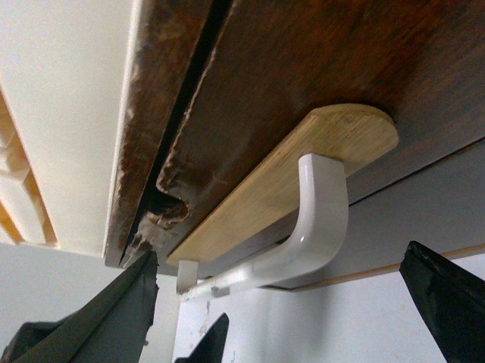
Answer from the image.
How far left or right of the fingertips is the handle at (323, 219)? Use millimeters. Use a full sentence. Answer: To be in line with the handle at (323, 219), the fingertips should slide 14 mm to the right.
